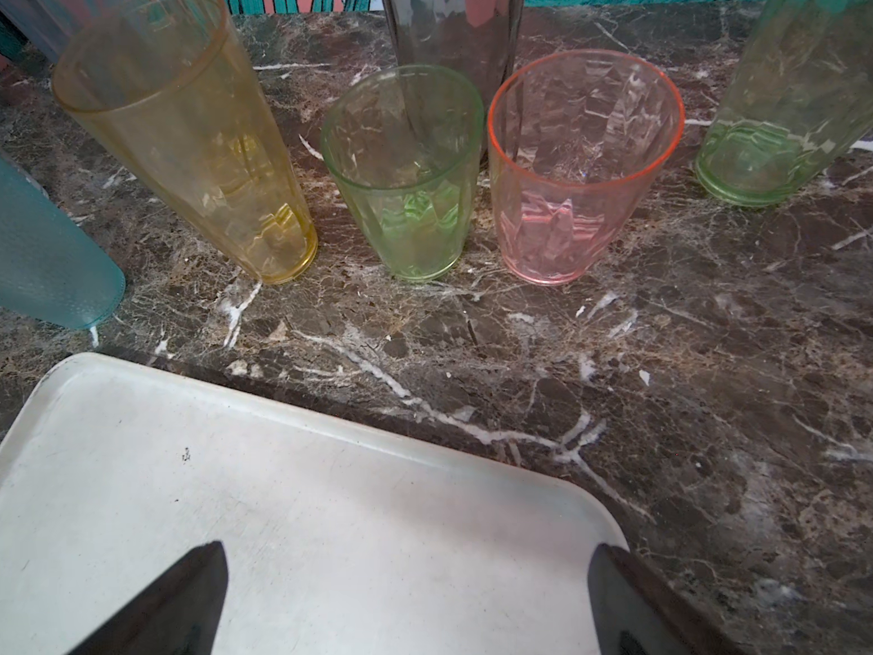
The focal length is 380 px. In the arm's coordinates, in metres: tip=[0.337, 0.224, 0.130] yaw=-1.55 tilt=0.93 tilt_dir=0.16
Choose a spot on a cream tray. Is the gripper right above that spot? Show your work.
Cream tray: pixel (278, 498)
Spot straight below the gripper: (441, 558)
Error right in the image ≈ -0.093 m
Error up in the image ≈ 0.030 m
Image right, in the arm's axes = (cos(yaw), sin(yaw)) = (cos(-1.55), sin(-1.55)) = (0.021, -1.000)
Image up, in the arm's axes = (-sin(yaw), cos(yaw)) = (1.000, 0.021)
Move = error right × image right + error up × image up = -0.093 × (0.021, -1.000) + 0.030 × (1.000, 0.021) = (0.028, 0.094) m
New position = tip + move = (0.337, 0.224) + (0.028, 0.094) = (0.365, 0.318) m
Length of the move = √(0.028² + 0.094²) = 0.098 m
Lined up (within 0.02 m)? 0.098 ≥ 0.02, so no
